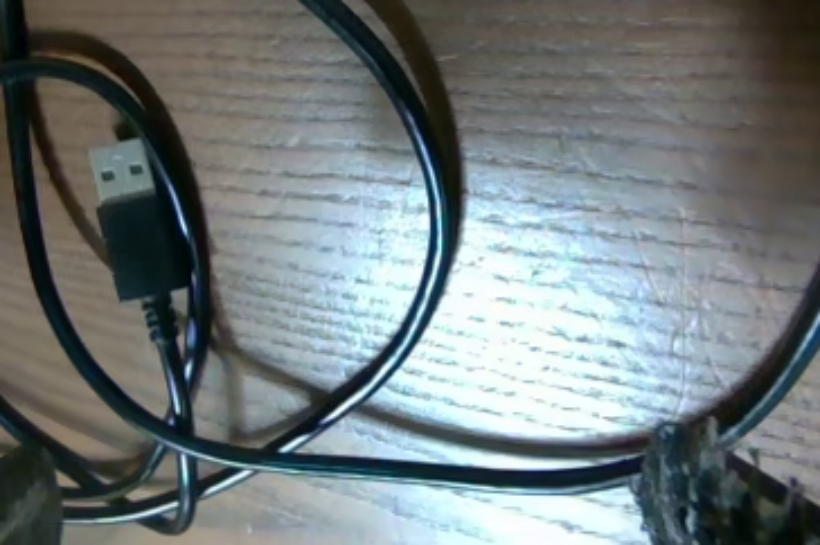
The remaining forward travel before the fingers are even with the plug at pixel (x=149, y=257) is 2.7 inches.
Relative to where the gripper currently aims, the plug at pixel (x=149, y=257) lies 1.5 inches left and 0.1 inches up.
